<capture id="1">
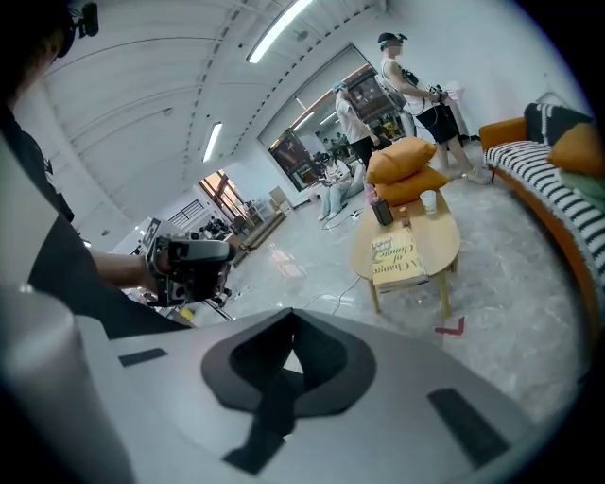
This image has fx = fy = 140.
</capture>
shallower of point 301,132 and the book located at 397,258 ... The book located at 397,258.
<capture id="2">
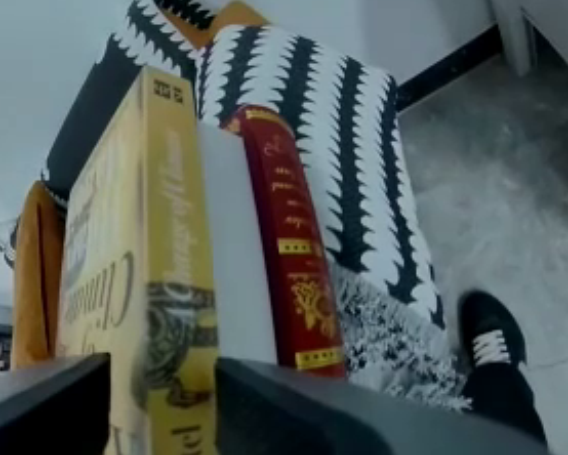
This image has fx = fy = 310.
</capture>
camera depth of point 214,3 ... 42 cm.
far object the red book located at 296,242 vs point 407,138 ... Point 407,138.
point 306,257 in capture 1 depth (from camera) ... 195 cm.
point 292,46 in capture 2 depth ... 33 cm.
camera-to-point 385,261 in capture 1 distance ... 45 cm.
